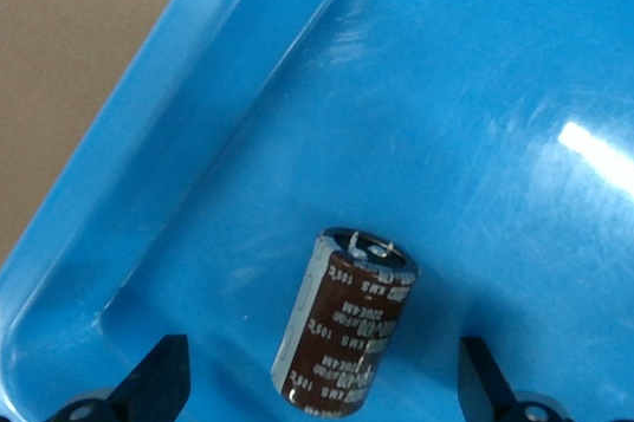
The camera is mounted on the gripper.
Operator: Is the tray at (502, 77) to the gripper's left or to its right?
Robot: Right.
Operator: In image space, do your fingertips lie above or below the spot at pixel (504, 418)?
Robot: Above.
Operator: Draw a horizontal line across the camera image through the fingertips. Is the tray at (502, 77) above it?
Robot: Yes.
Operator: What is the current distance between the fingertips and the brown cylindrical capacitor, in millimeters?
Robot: 50 millimetres.
